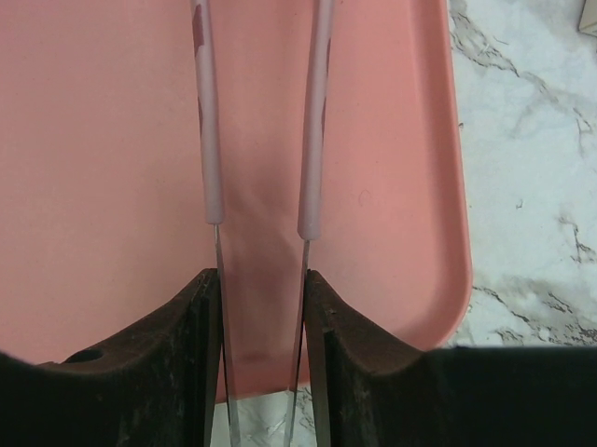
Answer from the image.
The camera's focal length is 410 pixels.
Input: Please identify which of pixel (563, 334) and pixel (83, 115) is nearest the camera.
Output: Pixel (83, 115), by the look of it.
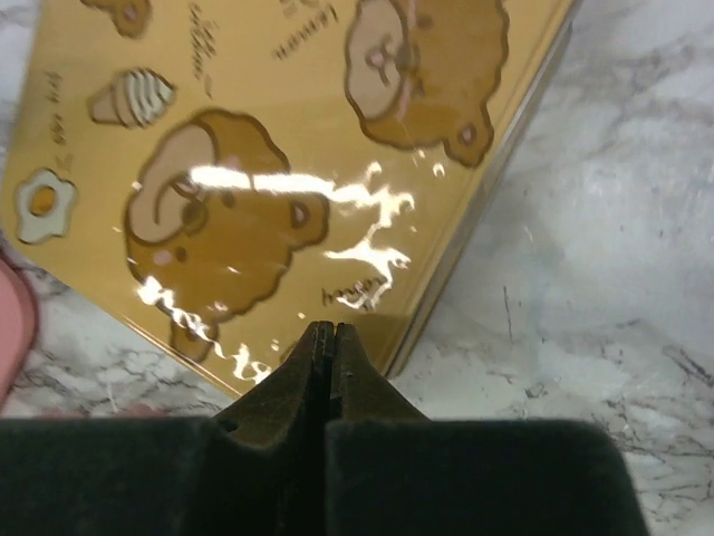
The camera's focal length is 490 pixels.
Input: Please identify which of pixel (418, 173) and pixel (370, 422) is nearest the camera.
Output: Pixel (370, 422), by the look of it.
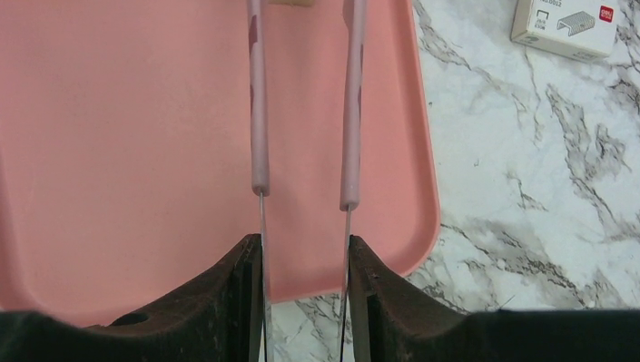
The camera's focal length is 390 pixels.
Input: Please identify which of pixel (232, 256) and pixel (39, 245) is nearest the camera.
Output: Pixel (232, 256), by the look of it.
